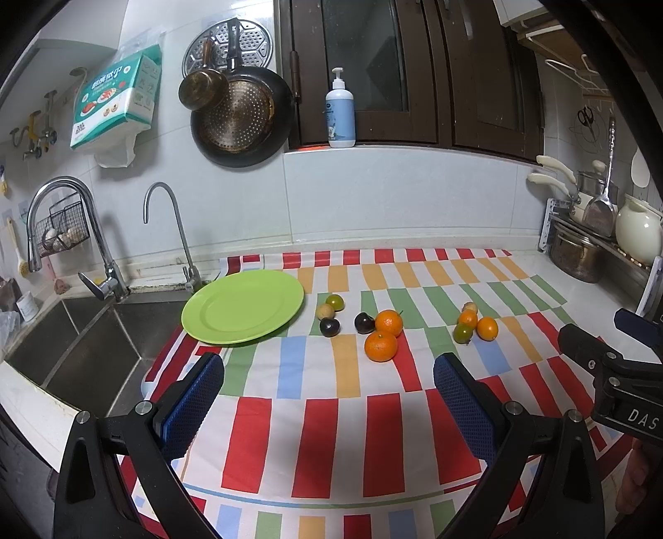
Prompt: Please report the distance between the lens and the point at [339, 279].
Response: 49.9 cm

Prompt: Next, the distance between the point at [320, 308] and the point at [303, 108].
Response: 45.1 cm

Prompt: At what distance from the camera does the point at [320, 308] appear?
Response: 38.3 cm

